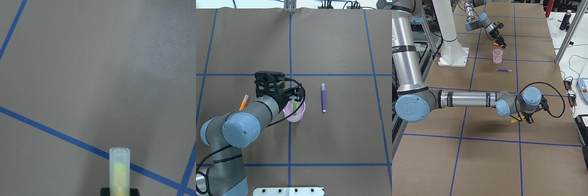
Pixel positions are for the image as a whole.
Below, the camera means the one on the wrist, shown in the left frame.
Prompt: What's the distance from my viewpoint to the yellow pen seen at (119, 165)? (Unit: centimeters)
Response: 14.3 centimeters

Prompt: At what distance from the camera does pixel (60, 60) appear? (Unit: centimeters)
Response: 36.0 centimeters

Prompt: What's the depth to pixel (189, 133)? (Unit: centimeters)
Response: 30.1 centimeters

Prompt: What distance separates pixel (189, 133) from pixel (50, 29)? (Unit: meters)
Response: 0.315 meters

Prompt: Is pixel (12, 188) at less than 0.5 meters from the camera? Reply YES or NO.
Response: YES

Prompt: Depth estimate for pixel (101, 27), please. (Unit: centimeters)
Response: 35.3 centimeters

